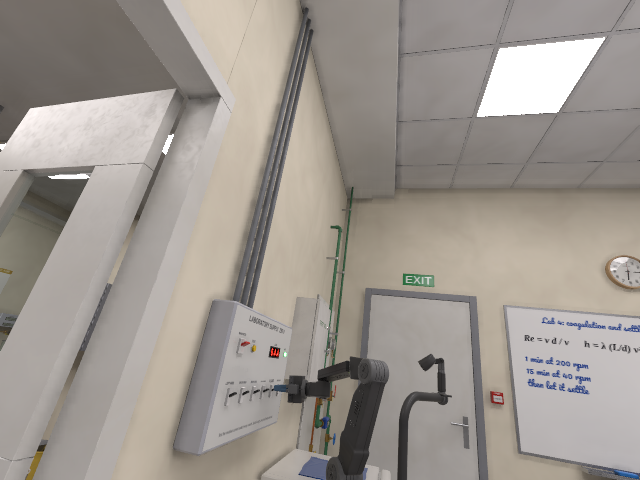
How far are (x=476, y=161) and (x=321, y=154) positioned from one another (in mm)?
1606

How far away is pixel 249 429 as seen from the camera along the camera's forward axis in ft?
3.54

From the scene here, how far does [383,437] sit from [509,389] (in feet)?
3.66

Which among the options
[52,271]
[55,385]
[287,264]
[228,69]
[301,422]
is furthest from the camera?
[301,422]

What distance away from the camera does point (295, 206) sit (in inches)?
68.65

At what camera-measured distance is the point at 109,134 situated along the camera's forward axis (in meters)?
0.94

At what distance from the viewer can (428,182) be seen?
3274mm

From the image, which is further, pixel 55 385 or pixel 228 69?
pixel 228 69

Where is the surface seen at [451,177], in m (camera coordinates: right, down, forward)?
(1.383, -0.657, 3.141)

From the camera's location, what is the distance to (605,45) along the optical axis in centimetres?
179.1

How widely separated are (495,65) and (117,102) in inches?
86.99

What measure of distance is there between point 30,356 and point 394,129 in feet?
8.10

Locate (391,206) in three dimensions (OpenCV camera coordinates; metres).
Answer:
(0.808, -0.378, 3.374)

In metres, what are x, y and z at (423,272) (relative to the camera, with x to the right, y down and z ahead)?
(1.040, 0.327, 3.002)

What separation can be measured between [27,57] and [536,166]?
4.05 metres

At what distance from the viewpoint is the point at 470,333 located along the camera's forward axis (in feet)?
8.72

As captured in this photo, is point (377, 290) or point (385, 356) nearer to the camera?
point (385, 356)

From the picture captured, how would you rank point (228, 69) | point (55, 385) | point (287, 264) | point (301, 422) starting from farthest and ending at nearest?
1. point (301, 422)
2. point (287, 264)
3. point (228, 69)
4. point (55, 385)

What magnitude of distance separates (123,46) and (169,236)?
167.5cm

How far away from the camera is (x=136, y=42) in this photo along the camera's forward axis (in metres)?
1.72

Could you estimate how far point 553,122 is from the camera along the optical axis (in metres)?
2.34

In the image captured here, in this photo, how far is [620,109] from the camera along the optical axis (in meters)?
2.16

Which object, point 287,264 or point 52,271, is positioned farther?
point 287,264
